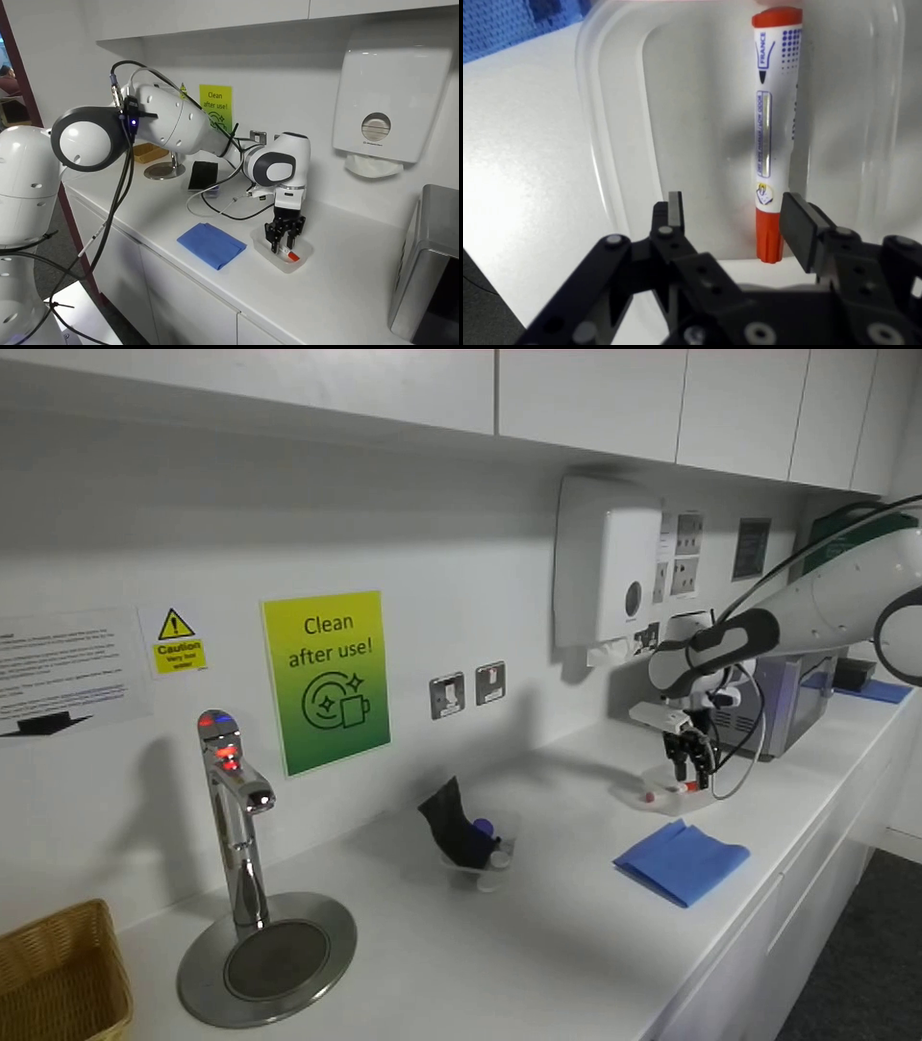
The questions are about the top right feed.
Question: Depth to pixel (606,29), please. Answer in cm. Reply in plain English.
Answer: Depth: 17.7cm.

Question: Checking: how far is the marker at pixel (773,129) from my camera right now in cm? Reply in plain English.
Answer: The depth is 17.9cm.

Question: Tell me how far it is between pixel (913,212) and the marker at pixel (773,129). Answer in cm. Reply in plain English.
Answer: I get 10.7cm.

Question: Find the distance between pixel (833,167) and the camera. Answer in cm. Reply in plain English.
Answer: Close to 20.5cm.

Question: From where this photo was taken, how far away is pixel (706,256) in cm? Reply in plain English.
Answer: 10.5cm or so.

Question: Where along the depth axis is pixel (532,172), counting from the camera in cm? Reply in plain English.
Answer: About 21.4cm.

